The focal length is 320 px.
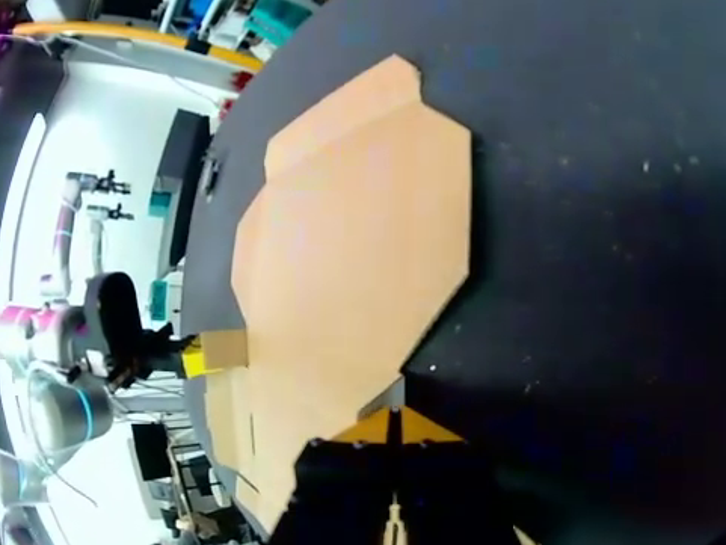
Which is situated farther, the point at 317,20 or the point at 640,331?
the point at 317,20

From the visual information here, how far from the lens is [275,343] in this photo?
0.237 meters

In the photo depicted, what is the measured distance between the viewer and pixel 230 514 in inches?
85.73

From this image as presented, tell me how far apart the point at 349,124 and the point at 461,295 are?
0.463 ft

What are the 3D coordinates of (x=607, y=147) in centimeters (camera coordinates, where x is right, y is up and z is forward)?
(8.3, 4.5, 7.9)

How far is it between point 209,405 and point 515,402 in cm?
33.1

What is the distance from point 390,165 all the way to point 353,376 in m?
0.113

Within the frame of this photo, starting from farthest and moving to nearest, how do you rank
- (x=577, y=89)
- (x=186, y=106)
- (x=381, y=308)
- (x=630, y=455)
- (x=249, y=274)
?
(x=186, y=106)
(x=249, y=274)
(x=381, y=308)
(x=577, y=89)
(x=630, y=455)

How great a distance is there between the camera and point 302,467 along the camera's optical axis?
0.220 feet

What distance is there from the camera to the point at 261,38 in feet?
7.570

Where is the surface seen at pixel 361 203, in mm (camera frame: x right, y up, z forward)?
(-1, 39, 173)

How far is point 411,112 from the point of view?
15.3cm

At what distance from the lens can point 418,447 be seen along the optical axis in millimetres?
81

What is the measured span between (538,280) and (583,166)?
44 mm

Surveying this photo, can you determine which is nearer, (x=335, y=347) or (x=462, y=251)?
(x=462, y=251)

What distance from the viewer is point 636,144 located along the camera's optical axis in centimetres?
7.0

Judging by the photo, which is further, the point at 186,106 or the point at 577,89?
the point at 186,106

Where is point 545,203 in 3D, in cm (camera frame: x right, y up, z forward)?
(6.4, 2.6, 9.7)

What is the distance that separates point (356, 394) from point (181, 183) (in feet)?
4.354

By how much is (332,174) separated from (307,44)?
24.8 cm

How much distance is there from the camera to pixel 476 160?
4.77 inches

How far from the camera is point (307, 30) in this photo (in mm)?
329

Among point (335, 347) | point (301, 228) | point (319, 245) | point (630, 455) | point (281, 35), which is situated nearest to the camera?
point (630, 455)
